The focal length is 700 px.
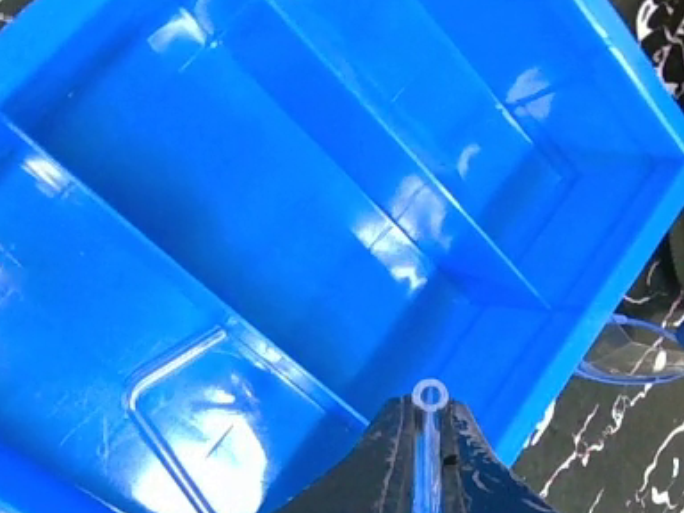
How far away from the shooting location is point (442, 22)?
314mm

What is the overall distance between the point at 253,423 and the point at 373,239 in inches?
3.65

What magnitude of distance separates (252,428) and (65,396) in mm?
71

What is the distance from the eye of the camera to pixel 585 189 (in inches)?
12.47

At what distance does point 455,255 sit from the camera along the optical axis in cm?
29.3

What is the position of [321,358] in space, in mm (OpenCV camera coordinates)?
(-8, 44, 298)

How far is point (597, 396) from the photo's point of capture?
1.186 feet

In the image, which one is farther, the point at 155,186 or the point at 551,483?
the point at 551,483

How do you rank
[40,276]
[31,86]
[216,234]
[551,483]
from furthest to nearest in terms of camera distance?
1. [551,483]
2. [216,234]
3. [40,276]
4. [31,86]

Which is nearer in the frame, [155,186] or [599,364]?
[155,186]

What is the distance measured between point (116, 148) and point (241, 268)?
0.06m

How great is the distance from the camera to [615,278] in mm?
257

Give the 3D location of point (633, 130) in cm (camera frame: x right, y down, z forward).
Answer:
(12.1, -5.2, 28.1)

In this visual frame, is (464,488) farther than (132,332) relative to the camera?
No

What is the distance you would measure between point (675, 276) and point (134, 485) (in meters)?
0.30

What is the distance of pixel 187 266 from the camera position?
10.92 inches

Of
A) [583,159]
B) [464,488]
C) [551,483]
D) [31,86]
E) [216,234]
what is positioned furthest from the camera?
[551,483]

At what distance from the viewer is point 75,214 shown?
263mm

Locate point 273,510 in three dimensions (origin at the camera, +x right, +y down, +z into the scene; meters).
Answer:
(-0.008, 0.031, 0.085)

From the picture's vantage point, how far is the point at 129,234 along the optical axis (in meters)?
0.27

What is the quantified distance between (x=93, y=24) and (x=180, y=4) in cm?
8.2

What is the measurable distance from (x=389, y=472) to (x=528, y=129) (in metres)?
0.27

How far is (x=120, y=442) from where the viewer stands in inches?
10.57
